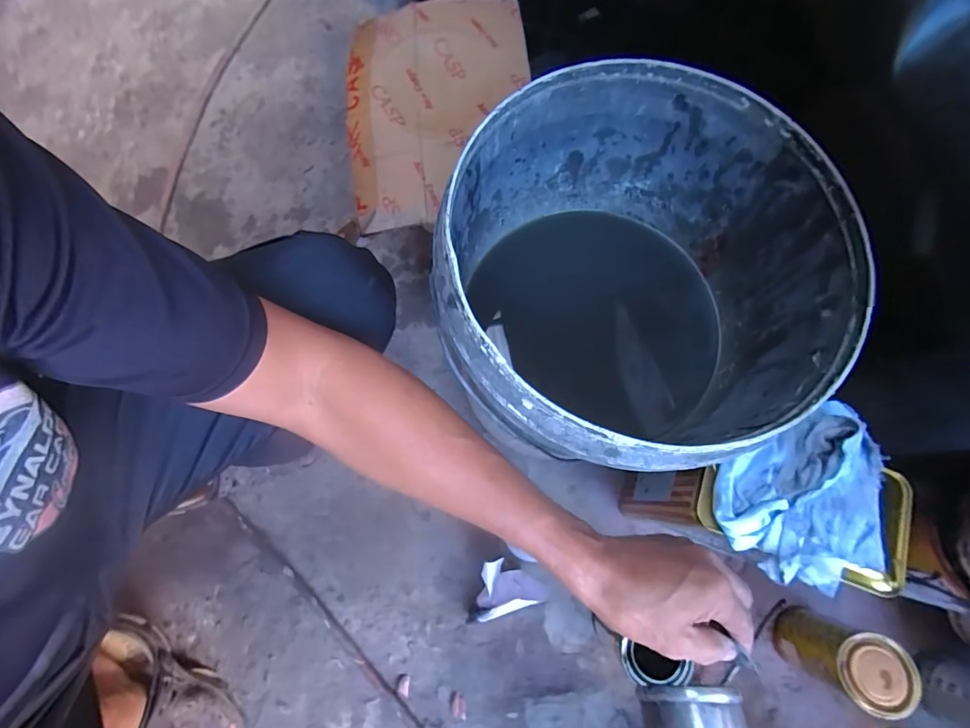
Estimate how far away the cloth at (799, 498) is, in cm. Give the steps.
Edge pixels: (831, 400), (831, 597)
Actual size ~ 16.6 cm
Size in the image = 597 - 400 = 197 px
Focal length ~ 430 px
Depth = focal length * actual size / size in the image = 430 * 16.6 / 197 = 36.2 cm
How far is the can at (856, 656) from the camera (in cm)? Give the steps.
Edge pixels: (776, 611), (920, 703)
Actual size ~ 19.7 cm
Size in the image = sqrt((920 - 776)**2 + (703 - 611)**2) = 171 px
Depth = focal length * actual size / size in the image = 430 * 19.7 / 171 = 49.5 cm
